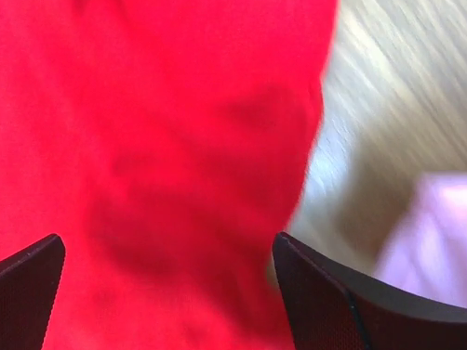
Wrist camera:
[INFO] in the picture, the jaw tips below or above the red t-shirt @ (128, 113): Below.
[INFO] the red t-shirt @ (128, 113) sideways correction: Left 1.5 cm.
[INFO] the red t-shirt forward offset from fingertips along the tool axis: 4.0 cm.
